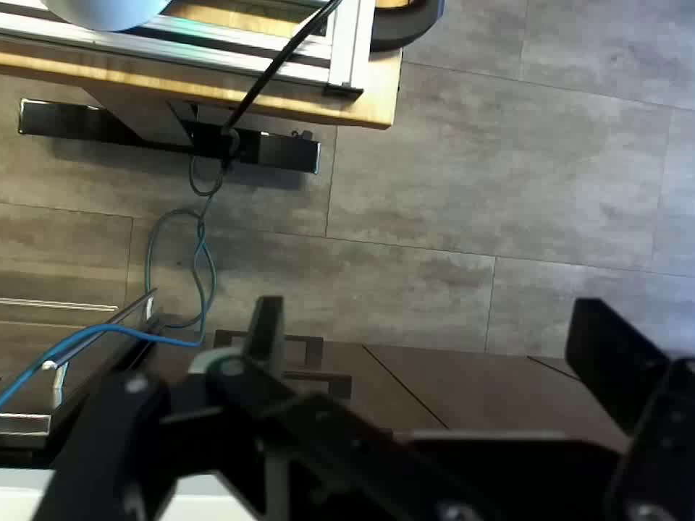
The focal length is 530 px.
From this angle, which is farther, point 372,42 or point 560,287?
point 560,287

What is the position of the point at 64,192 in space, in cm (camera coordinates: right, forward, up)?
(-63.3, 116.0, 15.1)

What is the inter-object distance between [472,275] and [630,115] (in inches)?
22.66

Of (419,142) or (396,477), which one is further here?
(419,142)

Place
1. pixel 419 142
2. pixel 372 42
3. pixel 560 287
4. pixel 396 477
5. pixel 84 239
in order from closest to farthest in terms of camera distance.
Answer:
1. pixel 396 477
2. pixel 372 42
3. pixel 84 239
4. pixel 419 142
5. pixel 560 287

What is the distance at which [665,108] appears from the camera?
4.583 feet

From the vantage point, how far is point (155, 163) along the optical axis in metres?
1.19

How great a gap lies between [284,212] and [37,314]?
1.854ft

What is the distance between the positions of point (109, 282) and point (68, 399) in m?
0.74

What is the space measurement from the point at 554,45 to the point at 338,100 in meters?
1.05

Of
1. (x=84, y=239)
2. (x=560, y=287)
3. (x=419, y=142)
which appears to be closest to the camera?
(x=84, y=239)

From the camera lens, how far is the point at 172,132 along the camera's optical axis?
988 millimetres

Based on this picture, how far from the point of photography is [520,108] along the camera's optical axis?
1327 mm

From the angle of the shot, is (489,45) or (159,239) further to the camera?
(489,45)

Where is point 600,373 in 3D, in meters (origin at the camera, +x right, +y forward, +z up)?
(0.068, 0.146, -0.030)

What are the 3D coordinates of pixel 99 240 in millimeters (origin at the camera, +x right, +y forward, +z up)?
(-561, 1179, 45)

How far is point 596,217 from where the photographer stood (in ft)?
4.54

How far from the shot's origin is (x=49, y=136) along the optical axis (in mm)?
1093

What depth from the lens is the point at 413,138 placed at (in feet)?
4.22

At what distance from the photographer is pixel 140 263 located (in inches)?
47.15

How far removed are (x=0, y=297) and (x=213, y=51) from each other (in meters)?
0.98

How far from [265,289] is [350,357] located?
0.28m

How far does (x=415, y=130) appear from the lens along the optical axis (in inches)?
50.61
